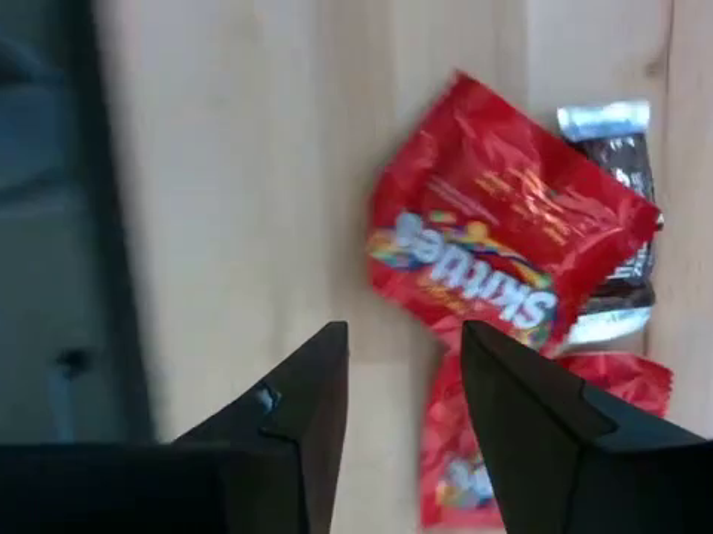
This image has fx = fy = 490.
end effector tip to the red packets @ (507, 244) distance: 0.06m.
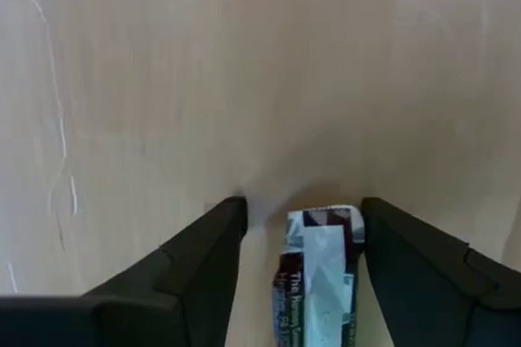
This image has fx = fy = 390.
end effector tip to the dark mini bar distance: 0.02m.
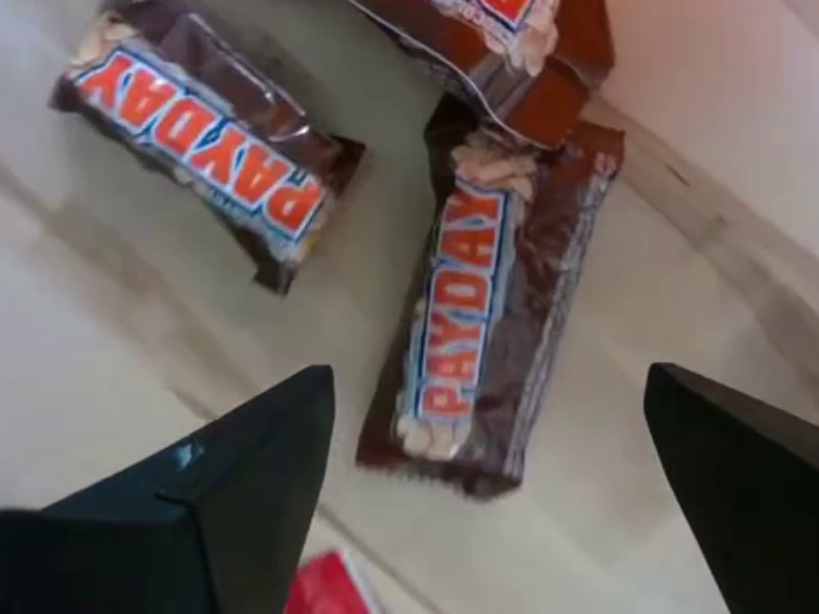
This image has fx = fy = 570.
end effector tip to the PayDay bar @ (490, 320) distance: 0.02m.
